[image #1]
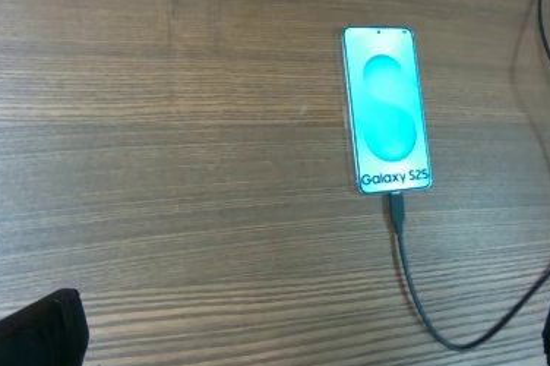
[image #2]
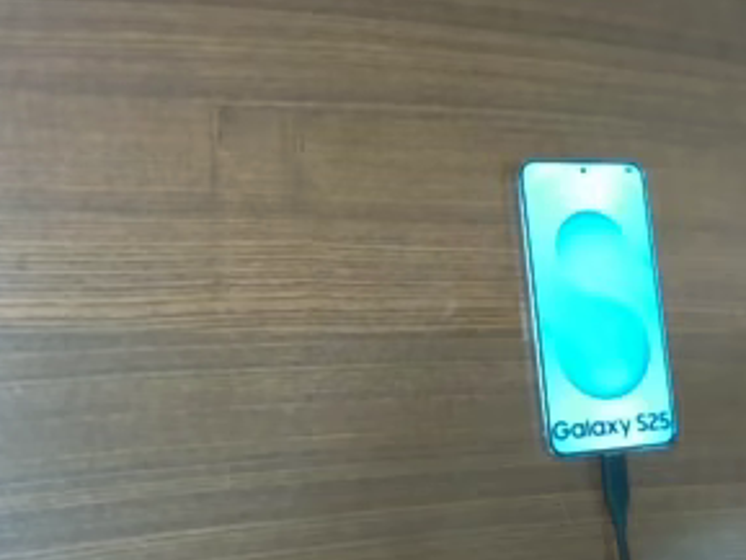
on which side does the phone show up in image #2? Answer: Right.
